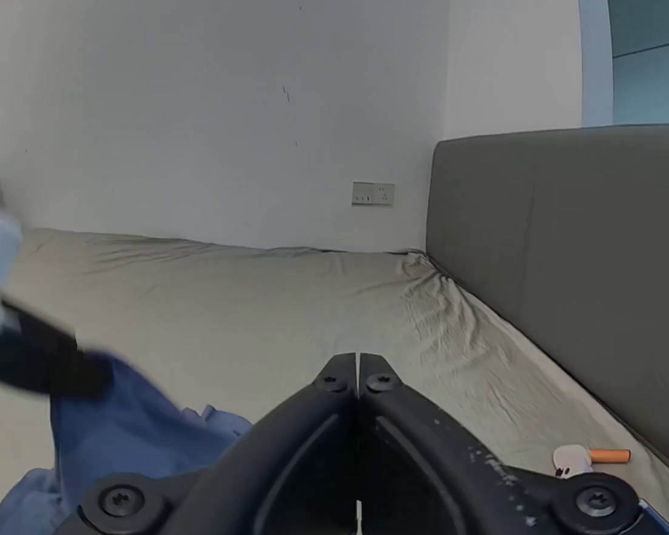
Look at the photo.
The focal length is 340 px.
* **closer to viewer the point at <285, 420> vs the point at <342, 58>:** the point at <285, 420>
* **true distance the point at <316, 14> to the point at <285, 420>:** 1.510 m
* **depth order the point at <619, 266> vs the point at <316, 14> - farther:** the point at <316, 14>
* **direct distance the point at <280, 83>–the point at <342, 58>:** 0.277 m
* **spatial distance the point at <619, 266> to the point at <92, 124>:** 1.852 m
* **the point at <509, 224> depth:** 0.777 m
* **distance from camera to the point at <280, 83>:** 1.230 m
